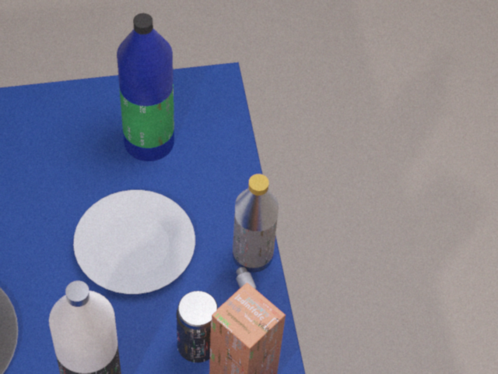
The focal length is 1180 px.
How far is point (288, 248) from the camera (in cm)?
275.2
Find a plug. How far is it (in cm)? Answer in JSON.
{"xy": [244, 277], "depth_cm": 187.9}
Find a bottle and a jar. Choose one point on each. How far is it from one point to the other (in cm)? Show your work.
Bottle: at (146, 91), depth ≈ 186.6 cm
Jar: at (194, 326), depth ≈ 171.8 cm
Offset in the image plane ≈ 36.3 cm
Depth offset = 186.6 − 171.8 = 14.8 cm
Distance = √(offset in the image plane² + depth offset²) = √(36.3² + 14.8²) = 39.2 cm
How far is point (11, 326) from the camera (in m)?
1.820
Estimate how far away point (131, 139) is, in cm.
198.9
